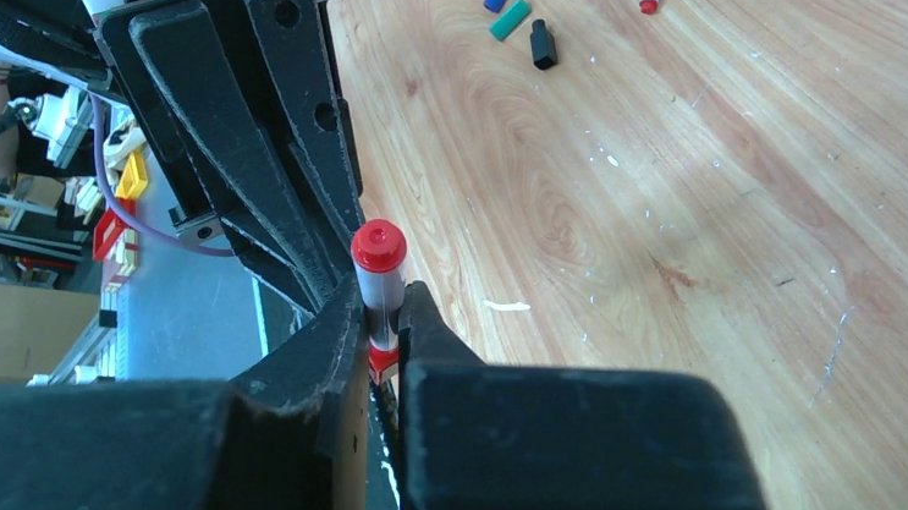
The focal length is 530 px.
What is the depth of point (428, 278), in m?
0.378
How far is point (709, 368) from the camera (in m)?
0.240
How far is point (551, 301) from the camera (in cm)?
30.5
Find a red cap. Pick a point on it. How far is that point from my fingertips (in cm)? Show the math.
Where the fingertips would meet: pixel (388, 288), depth: about 14.9 cm
Red cap: pixel (377, 248), depth: about 10.7 cm
Ahead = object depth - fingertip depth = 10.7 - 14.9 = -4.2 cm
Right of the fingertips: about -0.1 cm
Down from the fingertips: about -1.3 cm
Total distance = sqrt(ahead^2 + right^2 + down^2) = sqrt((-4.2)^2 + (-0.1)^2 + (-1.3)^2) = 4.4 cm
